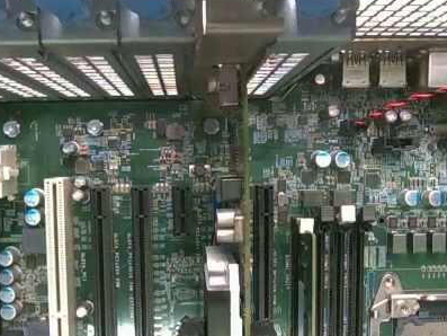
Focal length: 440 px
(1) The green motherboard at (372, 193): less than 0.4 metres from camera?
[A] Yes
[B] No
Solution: [A] Yes
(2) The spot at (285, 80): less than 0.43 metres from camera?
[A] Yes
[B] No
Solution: [A] Yes
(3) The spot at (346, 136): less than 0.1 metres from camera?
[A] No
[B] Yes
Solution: [A] No
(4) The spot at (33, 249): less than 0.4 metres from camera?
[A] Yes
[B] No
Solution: [A] Yes
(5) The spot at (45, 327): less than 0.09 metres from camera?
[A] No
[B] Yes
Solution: [A] No
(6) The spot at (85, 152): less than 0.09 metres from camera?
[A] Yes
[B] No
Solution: [B] No
